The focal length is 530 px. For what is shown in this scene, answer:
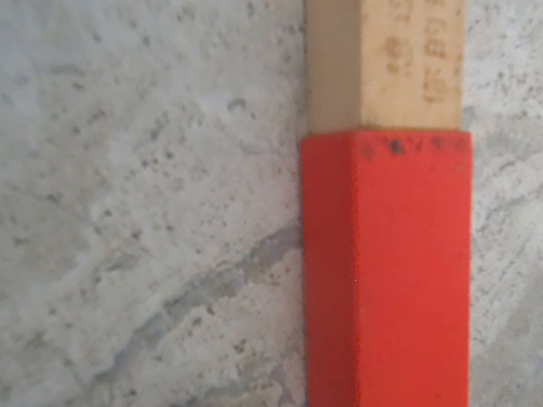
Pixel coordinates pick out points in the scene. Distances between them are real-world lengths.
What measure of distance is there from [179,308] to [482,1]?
0.293ft

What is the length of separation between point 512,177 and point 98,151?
9.6 centimetres

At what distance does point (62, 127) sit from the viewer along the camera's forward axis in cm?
7.1

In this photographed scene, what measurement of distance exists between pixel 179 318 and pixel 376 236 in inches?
1.29

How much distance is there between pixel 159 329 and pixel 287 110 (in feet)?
0.129

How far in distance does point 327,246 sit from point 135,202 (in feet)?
0.100

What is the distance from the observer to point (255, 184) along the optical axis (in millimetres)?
87

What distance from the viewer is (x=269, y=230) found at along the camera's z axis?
0.291ft

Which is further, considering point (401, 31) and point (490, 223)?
point (490, 223)

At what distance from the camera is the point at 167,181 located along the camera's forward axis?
7.9cm

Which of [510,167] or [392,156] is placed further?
[510,167]

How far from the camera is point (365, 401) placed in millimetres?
81

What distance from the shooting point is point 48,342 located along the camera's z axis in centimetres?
7.0

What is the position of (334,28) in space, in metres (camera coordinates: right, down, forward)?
(0.010, -0.025, 0.084)

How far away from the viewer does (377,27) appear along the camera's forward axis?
0.081 m

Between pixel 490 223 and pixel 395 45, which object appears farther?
pixel 490 223

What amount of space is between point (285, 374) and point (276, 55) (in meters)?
0.051

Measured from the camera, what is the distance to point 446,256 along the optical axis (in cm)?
9.1

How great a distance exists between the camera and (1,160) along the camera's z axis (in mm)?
67

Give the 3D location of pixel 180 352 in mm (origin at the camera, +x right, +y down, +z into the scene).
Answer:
(-14, 22, 80)

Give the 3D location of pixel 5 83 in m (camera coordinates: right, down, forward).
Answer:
(-0.033, -0.014, 0.068)
